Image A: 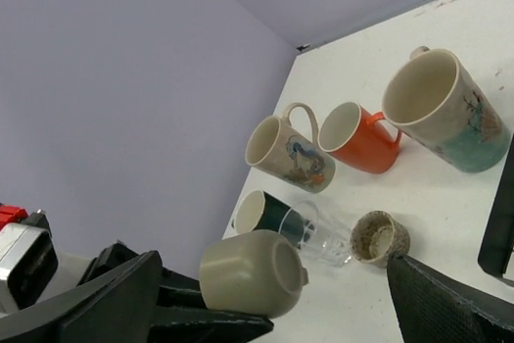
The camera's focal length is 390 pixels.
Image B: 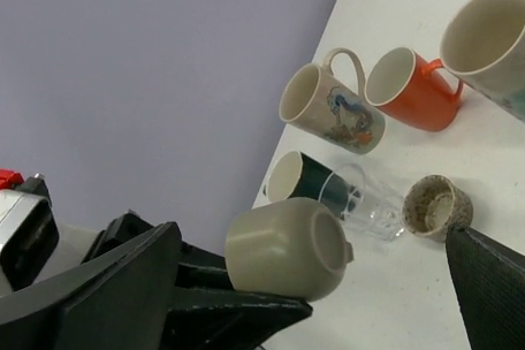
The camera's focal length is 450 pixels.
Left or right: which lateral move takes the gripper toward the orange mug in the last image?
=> right
